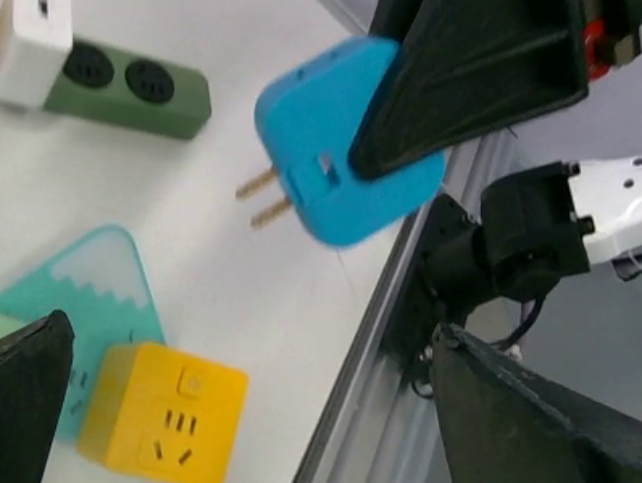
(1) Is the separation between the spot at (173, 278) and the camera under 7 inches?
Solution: No
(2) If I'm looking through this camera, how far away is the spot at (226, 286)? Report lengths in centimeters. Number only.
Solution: 44
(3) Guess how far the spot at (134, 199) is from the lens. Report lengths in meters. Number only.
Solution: 0.43
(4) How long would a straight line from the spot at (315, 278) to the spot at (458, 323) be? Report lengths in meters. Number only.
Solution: 0.15
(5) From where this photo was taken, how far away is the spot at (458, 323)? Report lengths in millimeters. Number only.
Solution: 564
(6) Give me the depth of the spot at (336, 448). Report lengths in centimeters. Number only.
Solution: 44
